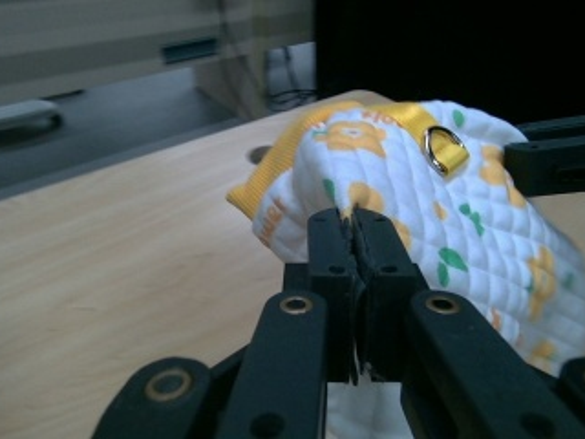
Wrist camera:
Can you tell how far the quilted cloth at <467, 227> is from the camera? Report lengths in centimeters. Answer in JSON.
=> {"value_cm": 16.0}
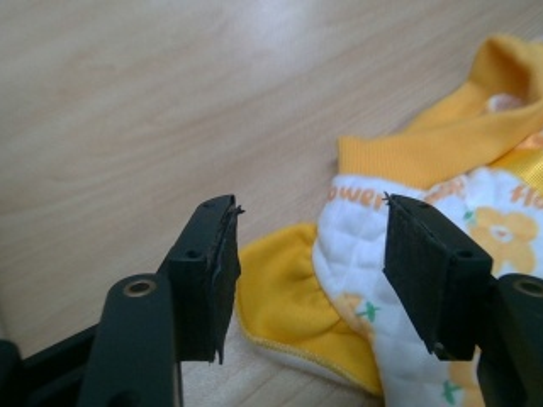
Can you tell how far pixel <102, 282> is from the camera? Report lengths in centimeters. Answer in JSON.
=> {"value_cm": 15.3}
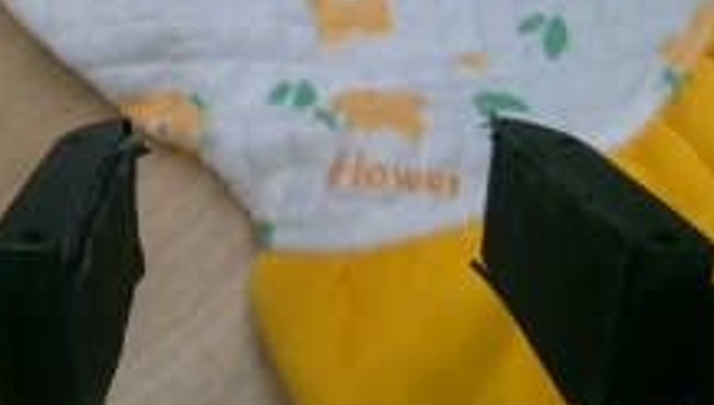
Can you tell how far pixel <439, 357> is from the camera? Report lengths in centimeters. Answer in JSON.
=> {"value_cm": 15.3}
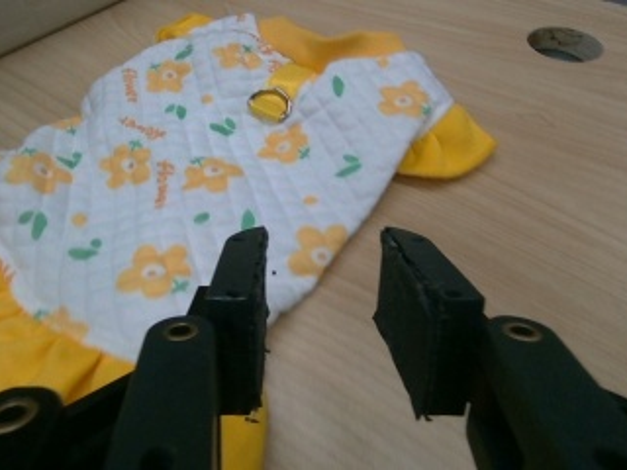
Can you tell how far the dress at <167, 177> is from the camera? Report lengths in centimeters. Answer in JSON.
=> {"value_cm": 20.4}
